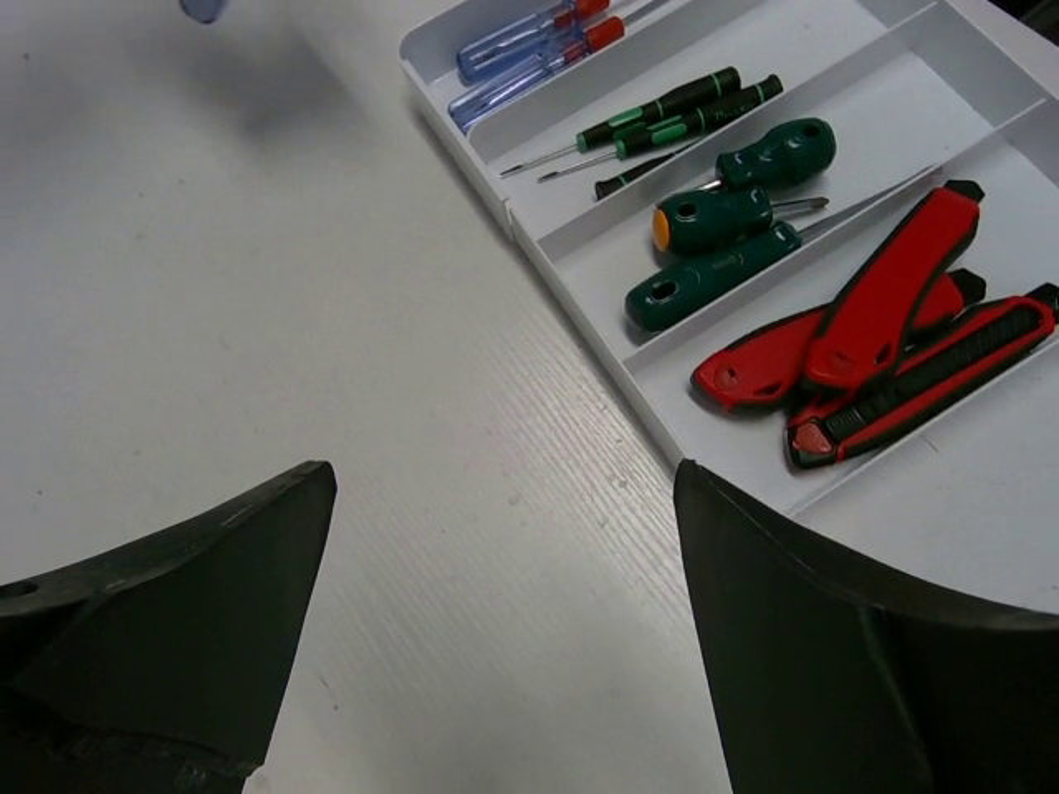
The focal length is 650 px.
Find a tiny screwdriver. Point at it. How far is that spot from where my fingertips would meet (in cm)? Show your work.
Where the fingertips would meet: at (502, 479), depth ≈ 14.9 cm
Tiny screwdriver: at (704, 119), depth ≈ 37.0 cm
Forward = object depth − fingertip depth = 37.0 − 14.9 = 22.1 cm
Right of the fingertips ≈ 10.6 cm
Down from the fingertips ≈ -18.1 cm
Distance = √(forward² + right² + down²) = √(22.1² + 10.6² + (-18.1)²) = 30.5 cm
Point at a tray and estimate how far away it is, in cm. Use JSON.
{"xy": [914, 86], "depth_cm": 37.3}
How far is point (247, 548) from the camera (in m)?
0.104
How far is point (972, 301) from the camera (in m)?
0.326
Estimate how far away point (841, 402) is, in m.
0.307
